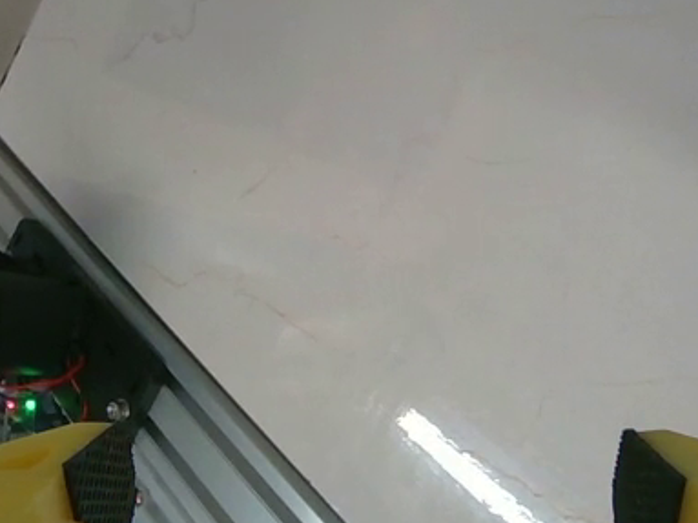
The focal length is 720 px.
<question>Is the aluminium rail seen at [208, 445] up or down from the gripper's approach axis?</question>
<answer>down</answer>
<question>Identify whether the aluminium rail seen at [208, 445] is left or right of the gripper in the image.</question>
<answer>left</answer>
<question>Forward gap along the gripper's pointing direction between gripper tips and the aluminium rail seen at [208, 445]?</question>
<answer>approximately 21.7 centimeters</answer>
